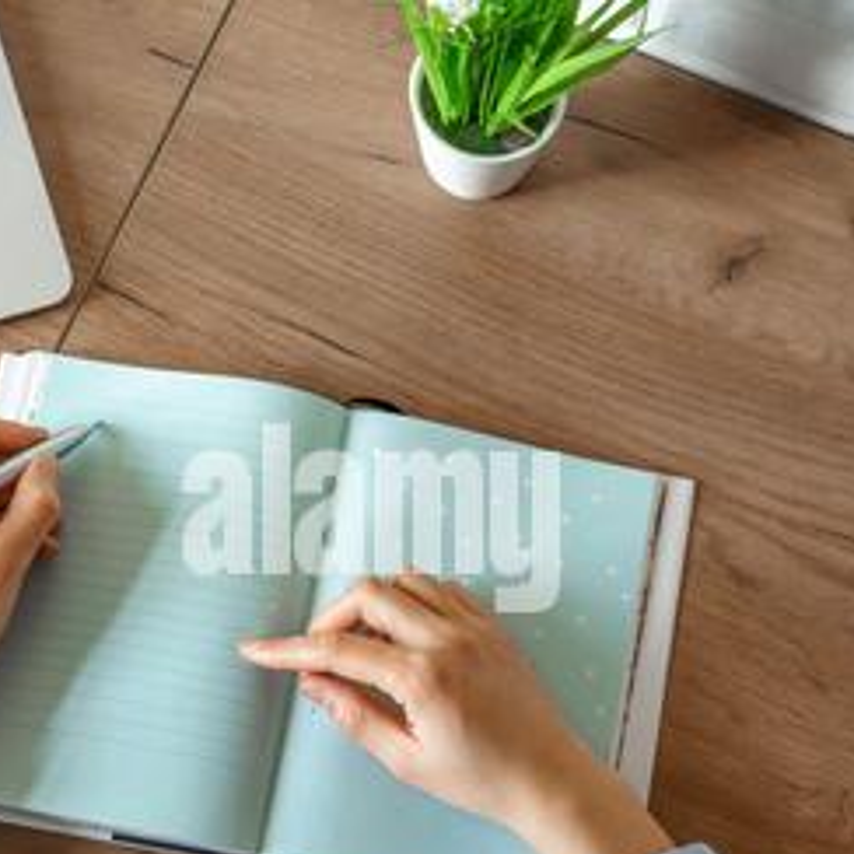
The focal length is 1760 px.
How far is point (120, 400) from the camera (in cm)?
84.5
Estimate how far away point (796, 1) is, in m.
0.85
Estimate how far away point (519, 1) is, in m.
0.80
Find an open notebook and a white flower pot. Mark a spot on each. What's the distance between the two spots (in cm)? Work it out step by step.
Open notebook: pixel (239, 733), depth ≈ 79.5 cm
White flower pot: pixel (470, 162), depth ≈ 85.4 cm
Gap in the image plane ≈ 29.3 cm
Depth gap = 85.4 − 79.5 = 5.9 cm
Distance = √(gap in the image plane² + depth gap²) = √(29.3² + 5.9²) = 29.9 cm
